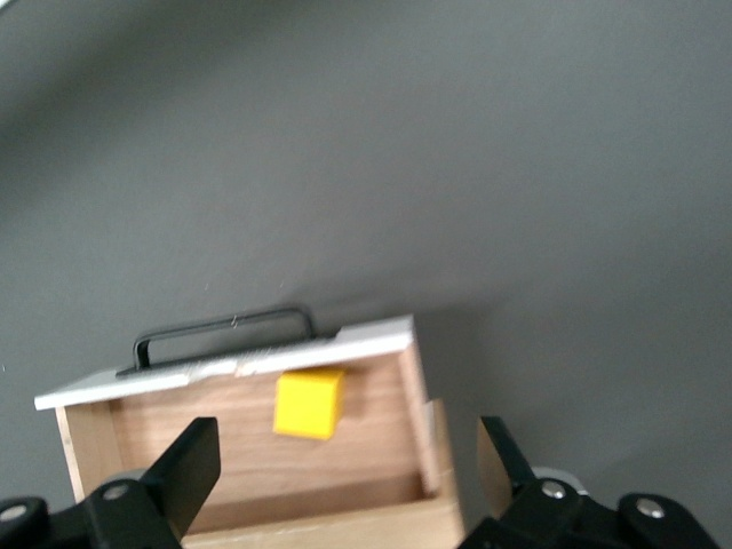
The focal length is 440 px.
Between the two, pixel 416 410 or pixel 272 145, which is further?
pixel 272 145

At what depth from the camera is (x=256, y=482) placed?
0.42 metres

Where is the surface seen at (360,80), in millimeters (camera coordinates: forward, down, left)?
(492, -218, 9)

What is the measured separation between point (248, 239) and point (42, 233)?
0.26 metres

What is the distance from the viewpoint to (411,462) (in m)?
0.41

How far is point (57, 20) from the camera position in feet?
1.66

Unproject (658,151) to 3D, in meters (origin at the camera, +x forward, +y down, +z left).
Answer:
(0.477, -0.136, -0.315)

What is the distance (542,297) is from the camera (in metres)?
0.50

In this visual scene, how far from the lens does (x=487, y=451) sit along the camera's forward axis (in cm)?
13.5

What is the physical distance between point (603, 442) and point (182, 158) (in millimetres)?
593

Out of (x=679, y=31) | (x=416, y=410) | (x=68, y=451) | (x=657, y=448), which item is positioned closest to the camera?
(x=416, y=410)

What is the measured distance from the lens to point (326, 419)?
14.49 inches

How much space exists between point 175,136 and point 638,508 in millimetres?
547

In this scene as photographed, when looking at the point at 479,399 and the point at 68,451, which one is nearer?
the point at 68,451

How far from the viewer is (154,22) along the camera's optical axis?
49.9 cm

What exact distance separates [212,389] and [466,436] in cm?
29.7

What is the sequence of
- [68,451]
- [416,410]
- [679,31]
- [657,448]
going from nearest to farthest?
1. [416,410]
2. [68,451]
3. [679,31]
4. [657,448]

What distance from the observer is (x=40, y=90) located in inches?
20.30

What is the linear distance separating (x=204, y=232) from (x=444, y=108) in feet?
1.02

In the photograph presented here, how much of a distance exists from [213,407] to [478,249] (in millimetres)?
324

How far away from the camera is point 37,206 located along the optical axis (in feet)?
1.74

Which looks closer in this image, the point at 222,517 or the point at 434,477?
the point at 434,477

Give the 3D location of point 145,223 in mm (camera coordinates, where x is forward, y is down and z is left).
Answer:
(524, -63, 266)
